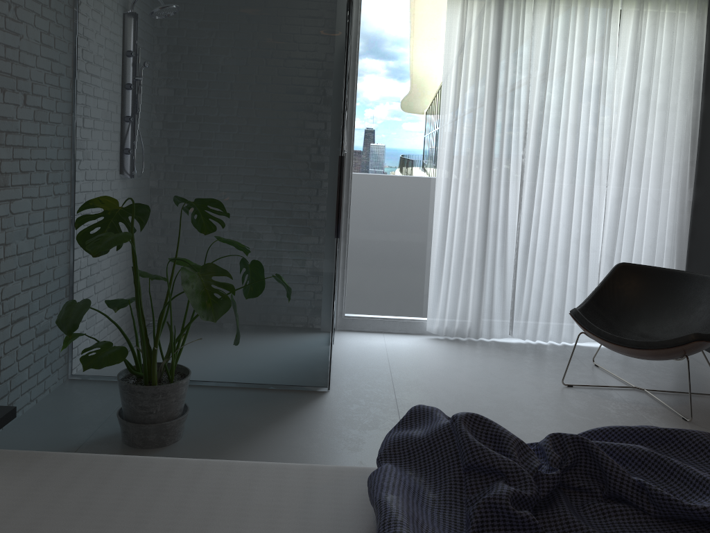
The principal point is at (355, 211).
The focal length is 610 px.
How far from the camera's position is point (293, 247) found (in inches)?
128

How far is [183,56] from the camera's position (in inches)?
124

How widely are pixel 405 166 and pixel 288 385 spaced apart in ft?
6.12

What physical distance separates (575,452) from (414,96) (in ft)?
11.0

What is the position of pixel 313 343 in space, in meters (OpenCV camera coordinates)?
(-0.23, 0.71, 3.29)

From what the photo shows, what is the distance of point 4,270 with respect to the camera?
261cm

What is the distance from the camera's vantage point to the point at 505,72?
14.1 ft

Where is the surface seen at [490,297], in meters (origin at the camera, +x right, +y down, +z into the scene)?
(0.98, 0.62, 4.41)

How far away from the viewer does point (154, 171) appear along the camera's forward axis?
3.21 m

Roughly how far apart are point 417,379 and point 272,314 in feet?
3.14

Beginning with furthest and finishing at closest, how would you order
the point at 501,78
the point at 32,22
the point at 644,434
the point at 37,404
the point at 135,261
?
the point at 501,78 → the point at 37,404 → the point at 32,22 → the point at 135,261 → the point at 644,434

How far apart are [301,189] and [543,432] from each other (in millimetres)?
1694

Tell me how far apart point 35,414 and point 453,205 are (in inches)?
112

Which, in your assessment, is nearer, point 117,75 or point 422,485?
point 422,485

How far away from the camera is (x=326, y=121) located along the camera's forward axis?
10.5 ft

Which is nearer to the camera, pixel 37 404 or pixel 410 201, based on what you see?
pixel 37 404

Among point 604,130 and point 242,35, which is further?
point 604,130

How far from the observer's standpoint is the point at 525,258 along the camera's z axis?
172 inches

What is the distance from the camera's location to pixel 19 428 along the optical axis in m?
2.69

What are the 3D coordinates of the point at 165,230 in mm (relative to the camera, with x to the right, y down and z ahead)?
(-1001, 96, 3234)

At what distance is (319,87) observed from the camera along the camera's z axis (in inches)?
125

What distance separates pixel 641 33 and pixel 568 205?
1.28 m

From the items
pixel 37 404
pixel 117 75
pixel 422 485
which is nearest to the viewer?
pixel 422 485
